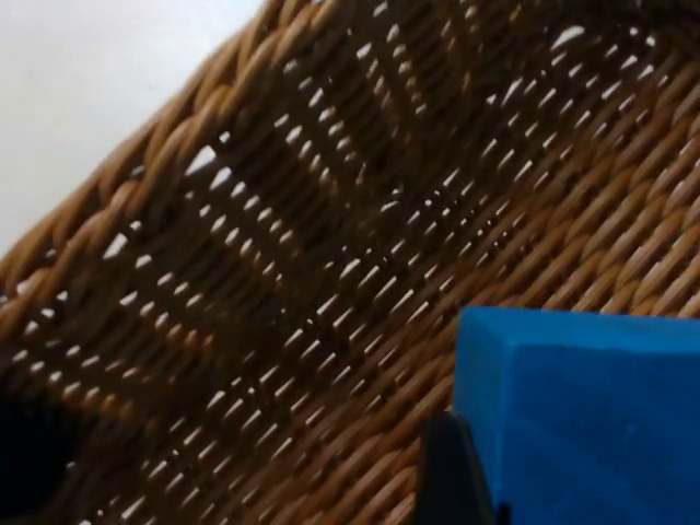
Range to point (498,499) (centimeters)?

9.0 centimeters

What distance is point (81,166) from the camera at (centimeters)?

33.3 centimeters

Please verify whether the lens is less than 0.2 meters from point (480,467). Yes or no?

yes

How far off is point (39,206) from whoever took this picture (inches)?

13.0 inches

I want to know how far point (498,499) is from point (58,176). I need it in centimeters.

30.5 centimeters

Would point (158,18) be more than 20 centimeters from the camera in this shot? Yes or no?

yes

